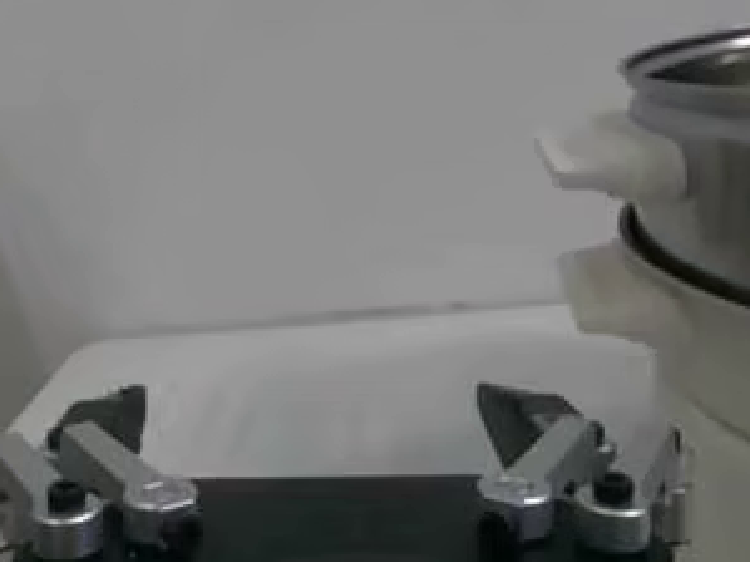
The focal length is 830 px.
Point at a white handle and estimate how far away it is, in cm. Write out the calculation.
Pixel: (610, 159)
Endpoints: (543, 158), (683, 158)
Size in the image = 683 − 543 = 140 px
Real size ≈ 5.2 cm
Distance from the camera = focal length × real size / size in the image = 830 × 5.2 / 140 = 30.8 cm
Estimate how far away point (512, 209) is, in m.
0.666
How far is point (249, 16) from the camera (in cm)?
66.2
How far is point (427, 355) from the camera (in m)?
0.614
